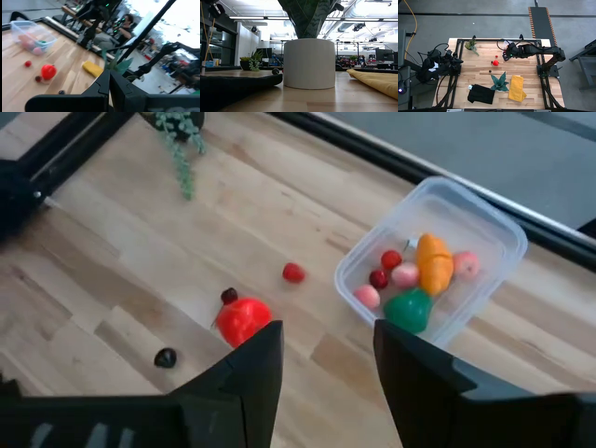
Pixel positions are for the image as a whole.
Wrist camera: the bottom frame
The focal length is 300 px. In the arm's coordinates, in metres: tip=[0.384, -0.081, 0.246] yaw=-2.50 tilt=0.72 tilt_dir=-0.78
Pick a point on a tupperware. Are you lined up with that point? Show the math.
Tupperware: pixel (473, 213)
Spot straight below the gripper: (341, 373)
Error right in the picture ≈ 0.145 m
Error up in the picture ≈ 0.155 m
Picture right, in the arm's axes = (cos(yaw), sin(yaw)) = (cos(-2.50), sin(-2.50)) = (-0.801, -0.598)
Picture up, in the arm's axes = (-sin(yaw), cos(yaw)) = (0.598, -0.801)
Move = error right × picture right + error up × picture up = 0.145 × (-0.801, -0.598) + 0.155 × (0.598, -0.801) = (-0.023, -0.211) m
Target = tip + move = (0.384, -0.081) + (-0.023, -0.211) = (0.361, -0.292) m
Distance to move = √((-0.023)² + (-0.211)²) = 0.212 m
Lined up (within 0.02 m)? 0.212 ≥ 0.02, so no
